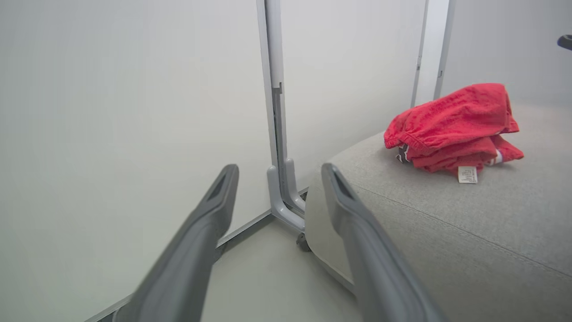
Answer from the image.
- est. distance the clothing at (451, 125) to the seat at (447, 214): 14.3 centimetres
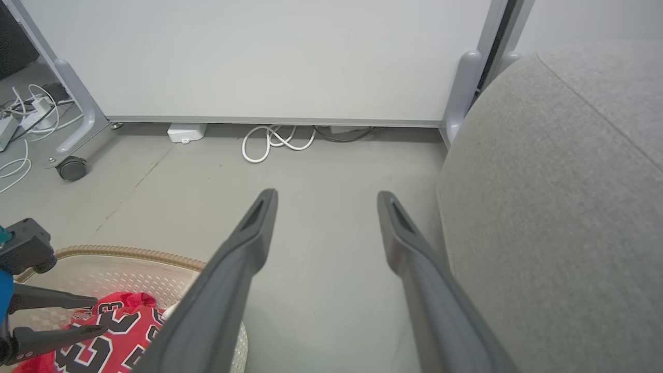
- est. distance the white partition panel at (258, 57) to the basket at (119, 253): 44.3 centimetres
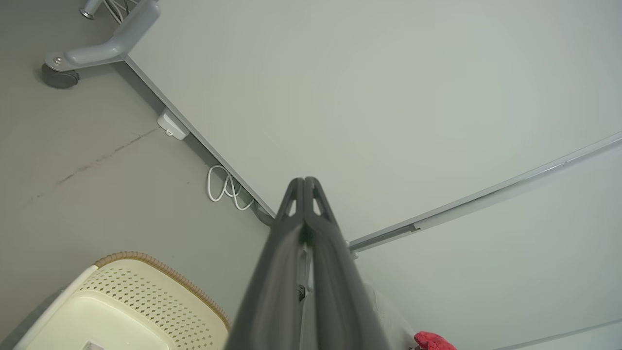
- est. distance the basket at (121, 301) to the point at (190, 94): 52.8 centimetres
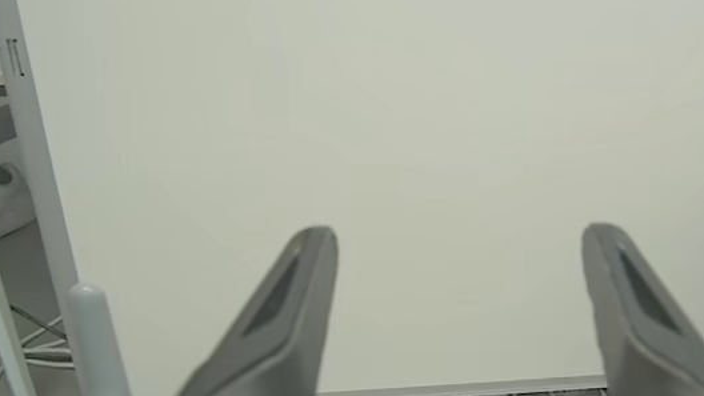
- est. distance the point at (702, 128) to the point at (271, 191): 47.1 centimetres
